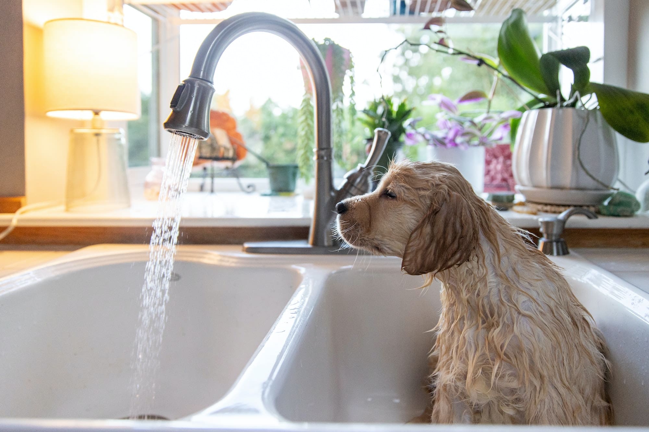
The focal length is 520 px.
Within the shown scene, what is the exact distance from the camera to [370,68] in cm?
171

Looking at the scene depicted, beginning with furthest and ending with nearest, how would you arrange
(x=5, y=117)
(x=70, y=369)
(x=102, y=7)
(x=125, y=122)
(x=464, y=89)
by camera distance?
(x=464, y=89)
(x=125, y=122)
(x=102, y=7)
(x=5, y=117)
(x=70, y=369)

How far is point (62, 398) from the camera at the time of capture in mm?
884

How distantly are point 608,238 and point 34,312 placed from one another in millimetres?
1059

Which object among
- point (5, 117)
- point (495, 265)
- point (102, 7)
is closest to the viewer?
point (495, 265)

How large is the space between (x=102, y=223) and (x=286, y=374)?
77 centimetres

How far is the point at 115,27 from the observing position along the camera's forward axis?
1217 mm

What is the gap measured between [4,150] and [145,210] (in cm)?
33

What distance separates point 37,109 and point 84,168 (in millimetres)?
183

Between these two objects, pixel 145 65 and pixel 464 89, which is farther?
pixel 464 89

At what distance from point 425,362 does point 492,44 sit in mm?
1513

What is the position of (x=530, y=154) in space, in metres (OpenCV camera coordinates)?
(0.44, -0.13, 1.10)

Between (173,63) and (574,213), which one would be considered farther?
(173,63)

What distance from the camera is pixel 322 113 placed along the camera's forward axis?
95 cm

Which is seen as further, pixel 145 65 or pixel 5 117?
pixel 145 65

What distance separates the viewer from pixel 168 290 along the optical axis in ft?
3.23

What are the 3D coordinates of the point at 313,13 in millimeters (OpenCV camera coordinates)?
(-35, -646, 1652)

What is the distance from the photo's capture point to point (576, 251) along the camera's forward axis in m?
1.00

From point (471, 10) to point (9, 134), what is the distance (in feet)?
3.59

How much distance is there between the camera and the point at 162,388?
0.96 metres

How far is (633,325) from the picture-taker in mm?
662

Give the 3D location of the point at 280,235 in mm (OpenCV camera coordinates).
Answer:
(-94, 41, 1110)

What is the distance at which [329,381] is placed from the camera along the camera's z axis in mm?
763
